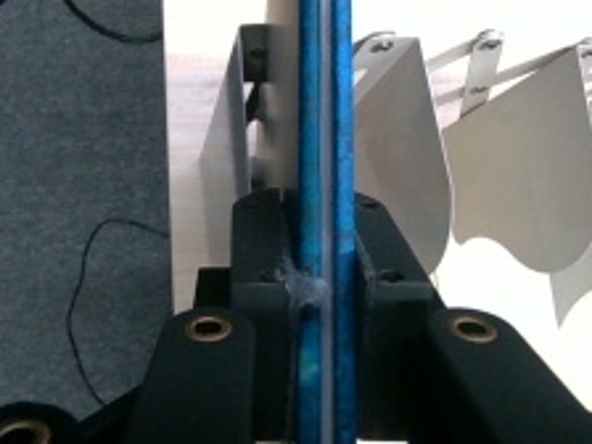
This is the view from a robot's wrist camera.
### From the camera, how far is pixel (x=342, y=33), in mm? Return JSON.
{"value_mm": 86}

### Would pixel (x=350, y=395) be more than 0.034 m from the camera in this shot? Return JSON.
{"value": true}

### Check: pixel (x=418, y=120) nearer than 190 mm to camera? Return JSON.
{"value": false}

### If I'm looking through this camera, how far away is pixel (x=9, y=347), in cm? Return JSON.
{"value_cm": 90.0}

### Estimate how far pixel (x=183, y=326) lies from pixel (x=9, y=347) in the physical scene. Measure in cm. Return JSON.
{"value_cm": 96.0}

